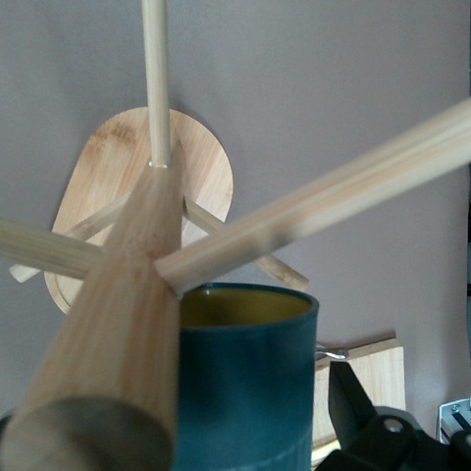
> Is the cup near (242, 383) inside 0.031 meters of the manipulator's finger tips?
[1] No
[2] Yes
[1]
